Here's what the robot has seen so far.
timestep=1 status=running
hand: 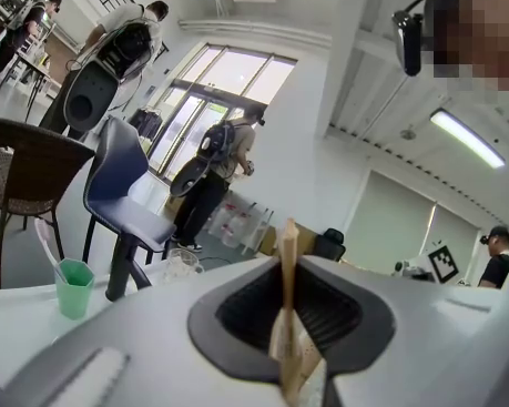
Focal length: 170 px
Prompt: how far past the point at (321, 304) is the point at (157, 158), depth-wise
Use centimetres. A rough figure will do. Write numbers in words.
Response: three hundred seventy-two centimetres

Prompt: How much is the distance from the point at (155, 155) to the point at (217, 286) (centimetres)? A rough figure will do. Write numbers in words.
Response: four hundred sixty-two centimetres

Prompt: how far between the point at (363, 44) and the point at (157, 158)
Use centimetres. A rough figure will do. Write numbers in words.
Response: four hundred forty-two centimetres

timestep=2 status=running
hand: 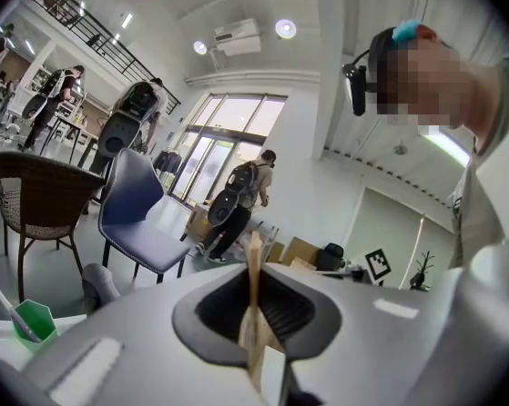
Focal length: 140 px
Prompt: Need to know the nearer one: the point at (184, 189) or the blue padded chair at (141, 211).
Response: the blue padded chair at (141, 211)

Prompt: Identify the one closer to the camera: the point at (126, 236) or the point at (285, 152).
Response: the point at (126, 236)

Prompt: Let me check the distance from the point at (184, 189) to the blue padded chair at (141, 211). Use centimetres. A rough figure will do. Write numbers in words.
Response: three hundred thirty-six centimetres

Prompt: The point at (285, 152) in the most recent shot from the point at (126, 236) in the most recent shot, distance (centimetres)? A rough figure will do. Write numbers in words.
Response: three hundred six centimetres

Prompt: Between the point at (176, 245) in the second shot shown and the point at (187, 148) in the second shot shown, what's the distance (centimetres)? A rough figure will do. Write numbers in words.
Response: four hundred twenty-eight centimetres

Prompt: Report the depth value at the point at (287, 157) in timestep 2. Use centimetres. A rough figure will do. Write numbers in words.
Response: two hundred ninety centimetres

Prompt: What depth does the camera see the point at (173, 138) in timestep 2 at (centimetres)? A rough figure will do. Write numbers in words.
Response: three hundred ninety-six centimetres

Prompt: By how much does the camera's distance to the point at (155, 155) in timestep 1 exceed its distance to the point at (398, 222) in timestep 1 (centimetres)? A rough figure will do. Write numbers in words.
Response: one hundred thirty-three centimetres

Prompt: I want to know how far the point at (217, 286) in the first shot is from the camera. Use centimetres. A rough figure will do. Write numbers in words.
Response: nine centimetres

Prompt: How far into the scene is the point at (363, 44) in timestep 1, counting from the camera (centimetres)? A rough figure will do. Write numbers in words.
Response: eighty-six centimetres

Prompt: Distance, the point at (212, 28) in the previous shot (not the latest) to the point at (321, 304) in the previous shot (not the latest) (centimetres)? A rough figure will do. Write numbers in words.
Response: six hundred thirty-two centimetres

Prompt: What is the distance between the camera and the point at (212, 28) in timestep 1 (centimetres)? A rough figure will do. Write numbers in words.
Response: three hundred forty centimetres

